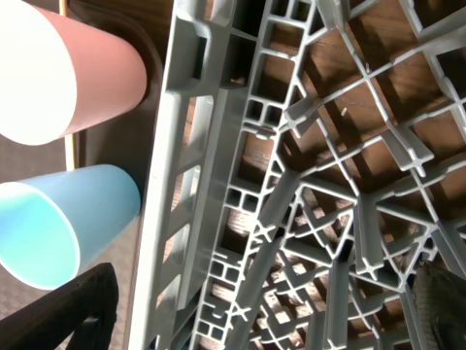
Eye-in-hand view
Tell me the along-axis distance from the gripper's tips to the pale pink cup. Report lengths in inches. Approximately 4.0 inches.
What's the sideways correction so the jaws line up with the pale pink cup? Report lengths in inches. Just about 4.5 inches left.
